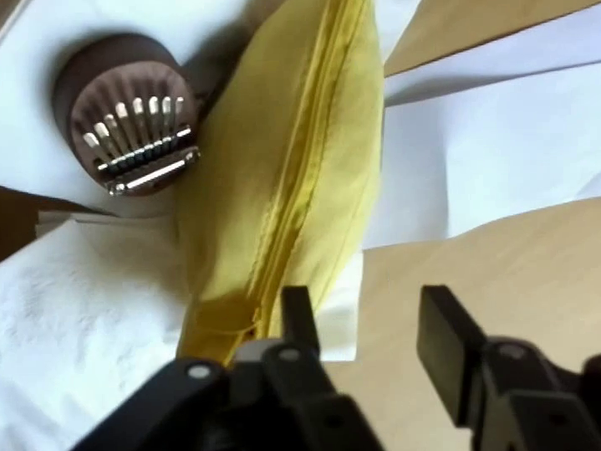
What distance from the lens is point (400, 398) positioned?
38.9 cm

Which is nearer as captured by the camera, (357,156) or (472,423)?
(472,423)

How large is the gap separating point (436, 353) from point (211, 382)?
0.068m

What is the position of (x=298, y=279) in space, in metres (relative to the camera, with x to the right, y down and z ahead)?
(-0.001, 0.022, 0.252)

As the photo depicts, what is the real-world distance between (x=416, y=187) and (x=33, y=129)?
19.7 centimetres

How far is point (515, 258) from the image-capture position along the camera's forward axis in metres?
0.369

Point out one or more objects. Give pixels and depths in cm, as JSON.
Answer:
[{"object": "yellow bag", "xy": [281, 156], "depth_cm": 23.8}]

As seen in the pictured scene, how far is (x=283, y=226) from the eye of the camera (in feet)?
0.796

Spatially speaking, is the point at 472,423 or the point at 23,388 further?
the point at 23,388

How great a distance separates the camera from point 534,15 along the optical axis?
12.33 inches

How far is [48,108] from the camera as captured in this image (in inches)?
8.69

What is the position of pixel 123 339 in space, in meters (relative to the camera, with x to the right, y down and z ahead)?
(-0.089, 0.057, 0.299)

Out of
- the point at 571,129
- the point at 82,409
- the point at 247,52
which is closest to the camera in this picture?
the point at 247,52

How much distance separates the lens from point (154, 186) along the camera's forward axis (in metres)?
0.256

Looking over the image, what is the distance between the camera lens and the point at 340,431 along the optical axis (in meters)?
0.094

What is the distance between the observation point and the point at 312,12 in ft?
0.793

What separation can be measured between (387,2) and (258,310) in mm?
153

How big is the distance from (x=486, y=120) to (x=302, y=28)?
13.2cm
